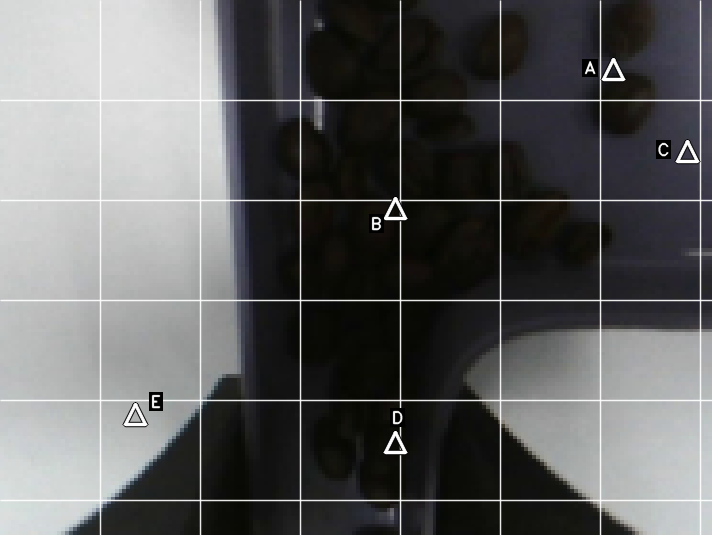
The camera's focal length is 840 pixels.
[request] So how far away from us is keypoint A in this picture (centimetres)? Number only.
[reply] 13.4
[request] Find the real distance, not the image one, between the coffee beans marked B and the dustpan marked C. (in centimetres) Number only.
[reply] 4.7
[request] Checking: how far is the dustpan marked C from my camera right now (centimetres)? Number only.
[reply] 13.7
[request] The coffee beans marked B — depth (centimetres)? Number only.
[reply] 13.8
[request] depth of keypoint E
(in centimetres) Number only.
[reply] 15.4
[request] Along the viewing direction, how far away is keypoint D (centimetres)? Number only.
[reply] 14.3
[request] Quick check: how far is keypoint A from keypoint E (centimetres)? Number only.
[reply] 10.1
